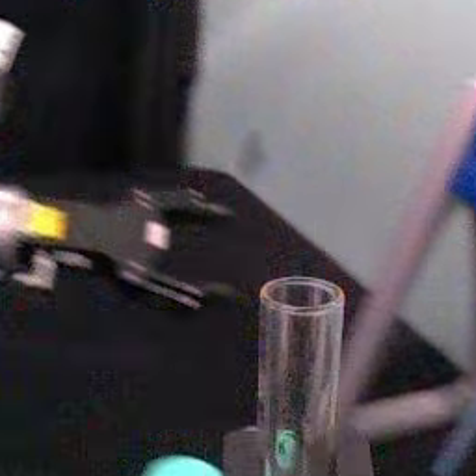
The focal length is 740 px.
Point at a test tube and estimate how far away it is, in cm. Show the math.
Position in the image: (300, 328)
Edge pixels: (260, 438), (335, 441)
Size in the image = sqrt((335 - 260)^2 + (441 - 438)^2) = 75 px
Real size ≈ 1.4 cm
Depth = focal length * real size / size in the image = 740 * 1.4 / 75 = 13.8 cm
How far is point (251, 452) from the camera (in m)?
0.146
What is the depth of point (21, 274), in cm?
49.8
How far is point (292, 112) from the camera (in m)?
0.881
